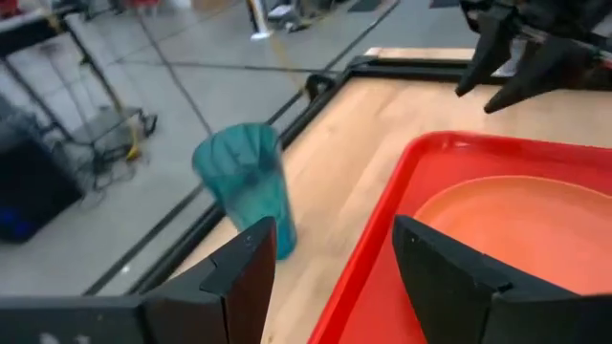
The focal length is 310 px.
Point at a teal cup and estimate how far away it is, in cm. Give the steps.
Pixel: (236, 156)
Endpoints: (216, 200), (286, 187)
Size in pixels = √((286 - 216)² + (200 - 187)²) = 71 px
Actual size ≈ 7.3 cm
Depth = focal length × actual size / size in pixels = 310 × 7.3 / 71 = 31.9 cm
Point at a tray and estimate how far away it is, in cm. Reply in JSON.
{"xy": [447, 158], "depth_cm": 47.5}
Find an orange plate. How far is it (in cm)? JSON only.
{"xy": [532, 220], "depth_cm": 35.6}
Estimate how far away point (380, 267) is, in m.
0.358
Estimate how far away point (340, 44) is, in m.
3.469
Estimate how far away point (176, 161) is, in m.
2.269
